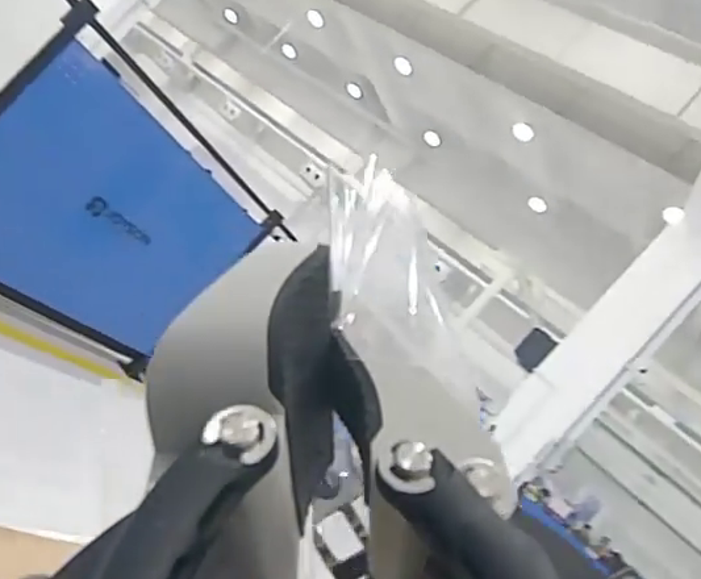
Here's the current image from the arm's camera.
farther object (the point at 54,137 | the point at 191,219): the point at 191,219
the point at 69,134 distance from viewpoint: 7.7 feet
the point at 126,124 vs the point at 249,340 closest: the point at 249,340
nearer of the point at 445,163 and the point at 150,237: the point at 150,237
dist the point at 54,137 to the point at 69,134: 0.2 feet
